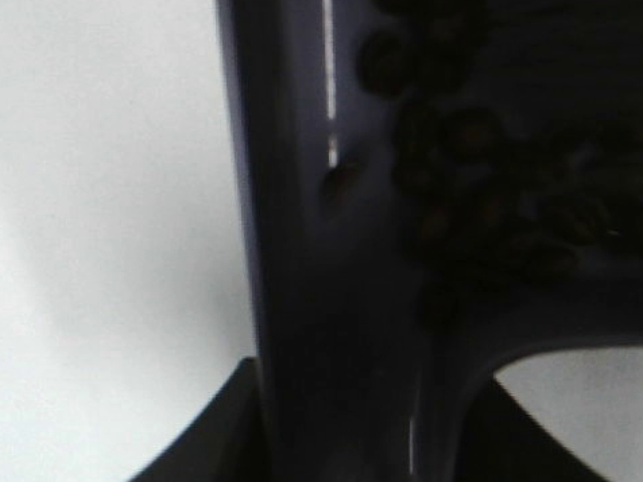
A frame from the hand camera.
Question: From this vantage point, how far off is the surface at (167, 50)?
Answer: 0.127 metres or so.

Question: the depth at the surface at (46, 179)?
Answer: The surface at (46, 179) sits about 0.142 metres away.

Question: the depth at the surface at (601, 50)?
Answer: The surface at (601, 50) sits about 0.111 metres away.

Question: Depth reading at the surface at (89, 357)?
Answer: Roughly 0.158 metres.

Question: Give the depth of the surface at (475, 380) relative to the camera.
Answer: The camera is 0.105 metres from the surface at (475, 380).

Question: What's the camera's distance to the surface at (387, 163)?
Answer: About 0.123 metres.

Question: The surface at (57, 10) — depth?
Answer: Estimated at 0.128 metres.

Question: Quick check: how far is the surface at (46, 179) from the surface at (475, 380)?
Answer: Best guess: 0.096 metres.

